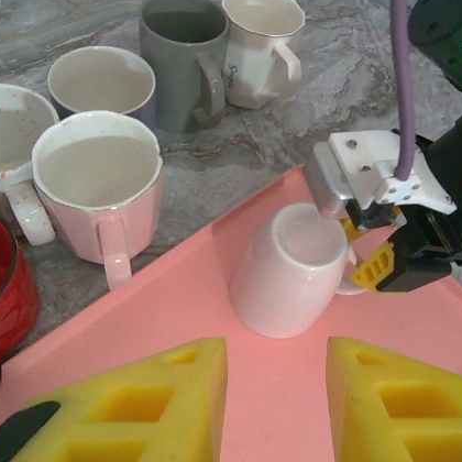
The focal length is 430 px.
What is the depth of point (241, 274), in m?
0.335
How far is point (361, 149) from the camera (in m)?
0.243
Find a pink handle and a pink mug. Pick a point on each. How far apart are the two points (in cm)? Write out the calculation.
Pink handle: at (112, 239), depth ~ 26.7 cm
Pink mug: at (288, 277), depth ~ 29.0 cm
Difference across the image ~ 11.4 cm
Depth difference = 29.0 - 26.7 = 2.3 cm
Straight-line distance = sqrt(difference across the image**2 + depth difference**2) = sqrt(11.4**2 + 2.3**2) = 11.6 cm
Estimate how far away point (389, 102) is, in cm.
56.1
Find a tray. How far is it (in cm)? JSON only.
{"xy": [175, 303], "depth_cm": 35.1}
